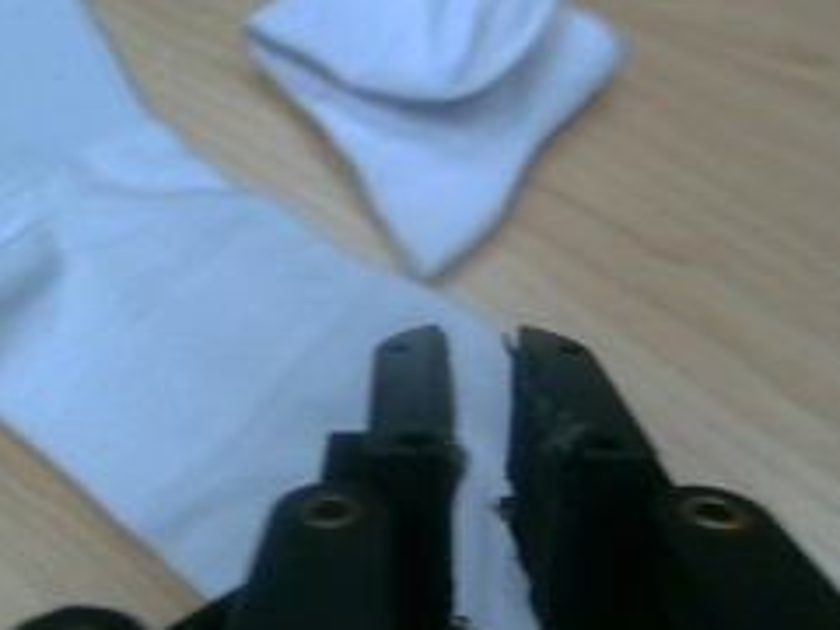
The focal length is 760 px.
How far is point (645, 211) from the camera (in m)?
0.20
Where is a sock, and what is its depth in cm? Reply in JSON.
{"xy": [141, 316], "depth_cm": 17.6}
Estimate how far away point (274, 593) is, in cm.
6.1
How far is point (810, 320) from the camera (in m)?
0.19
